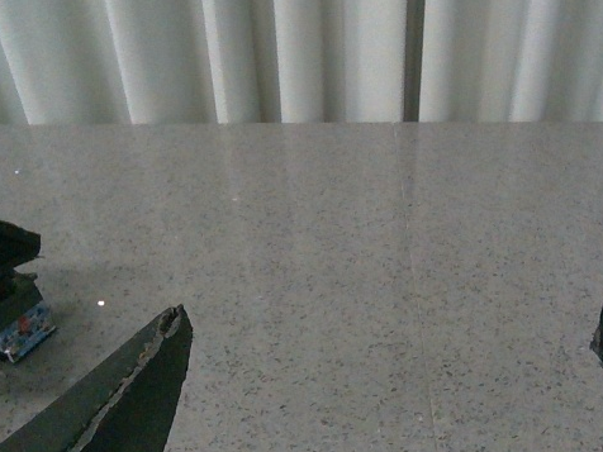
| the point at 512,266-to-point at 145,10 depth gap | 24.1 centimeters |
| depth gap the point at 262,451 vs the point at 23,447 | 19.4 centimeters |
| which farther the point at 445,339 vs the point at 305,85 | the point at 305,85 |
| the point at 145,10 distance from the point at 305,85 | 21.5 centimeters |
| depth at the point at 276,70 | 65.7 centimeters |
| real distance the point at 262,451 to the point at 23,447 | 21.3 centimeters |
